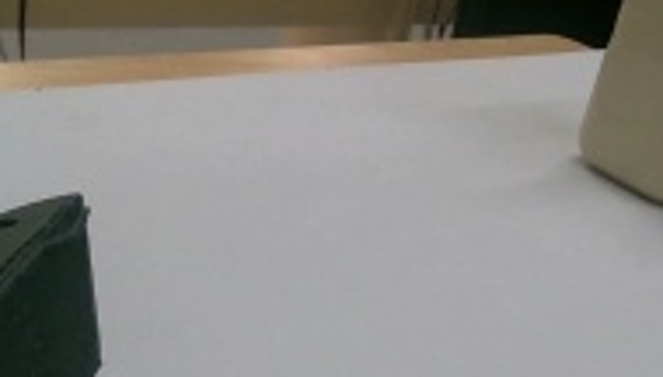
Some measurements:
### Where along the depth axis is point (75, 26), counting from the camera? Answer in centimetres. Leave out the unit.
164

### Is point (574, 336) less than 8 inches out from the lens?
no

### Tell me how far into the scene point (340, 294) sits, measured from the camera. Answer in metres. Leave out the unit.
0.29

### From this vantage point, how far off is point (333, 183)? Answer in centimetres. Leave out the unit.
38

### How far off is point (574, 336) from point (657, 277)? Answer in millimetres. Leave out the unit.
79

